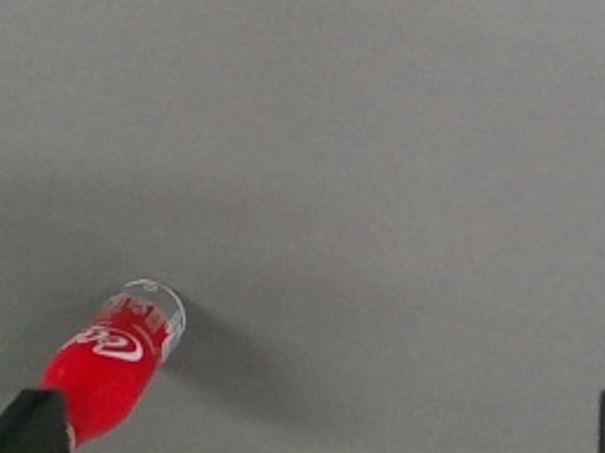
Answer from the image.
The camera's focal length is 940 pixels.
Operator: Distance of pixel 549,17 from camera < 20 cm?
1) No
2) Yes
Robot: 1) No
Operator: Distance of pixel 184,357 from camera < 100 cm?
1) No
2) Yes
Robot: 2) Yes
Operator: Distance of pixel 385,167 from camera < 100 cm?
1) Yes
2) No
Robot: 1) Yes
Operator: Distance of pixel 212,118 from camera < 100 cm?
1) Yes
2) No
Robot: 1) Yes
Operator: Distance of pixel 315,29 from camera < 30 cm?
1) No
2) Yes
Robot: 1) No
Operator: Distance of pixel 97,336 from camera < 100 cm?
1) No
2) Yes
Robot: 2) Yes
